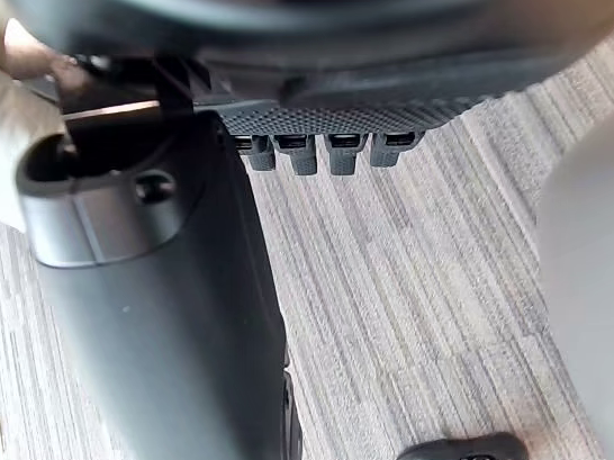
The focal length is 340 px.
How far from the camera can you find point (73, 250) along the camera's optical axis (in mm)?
49

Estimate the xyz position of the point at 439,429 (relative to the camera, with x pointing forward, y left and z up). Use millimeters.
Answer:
(553, -212, -319)

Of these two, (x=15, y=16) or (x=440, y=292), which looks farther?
(x=440, y=292)

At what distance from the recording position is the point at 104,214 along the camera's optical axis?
47 millimetres

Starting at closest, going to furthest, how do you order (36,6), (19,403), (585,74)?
(36,6) → (585,74) → (19,403)

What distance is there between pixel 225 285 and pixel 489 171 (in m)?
0.589

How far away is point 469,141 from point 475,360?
35.5cm

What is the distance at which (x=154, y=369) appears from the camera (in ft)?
0.189

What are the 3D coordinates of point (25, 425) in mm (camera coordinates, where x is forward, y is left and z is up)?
(896, 749, -521)

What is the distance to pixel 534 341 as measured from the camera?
1.691 ft

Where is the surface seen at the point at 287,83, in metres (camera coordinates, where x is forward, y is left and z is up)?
(0.056, 0.003, 0.024)

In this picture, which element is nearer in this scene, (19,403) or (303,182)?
(303,182)

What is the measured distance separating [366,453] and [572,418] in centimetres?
31.9

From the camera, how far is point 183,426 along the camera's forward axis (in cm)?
6.3

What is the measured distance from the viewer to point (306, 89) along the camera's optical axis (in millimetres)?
57

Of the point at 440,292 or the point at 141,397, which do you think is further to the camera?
the point at 440,292

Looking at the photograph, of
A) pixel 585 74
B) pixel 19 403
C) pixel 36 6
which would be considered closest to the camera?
pixel 36 6

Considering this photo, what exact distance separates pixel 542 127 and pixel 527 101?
4.8cm

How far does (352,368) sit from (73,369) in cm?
70.9

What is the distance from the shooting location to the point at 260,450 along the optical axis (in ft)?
0.233

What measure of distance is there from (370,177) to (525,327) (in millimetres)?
341

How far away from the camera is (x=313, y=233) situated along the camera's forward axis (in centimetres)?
65.0

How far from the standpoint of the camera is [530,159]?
0.530m
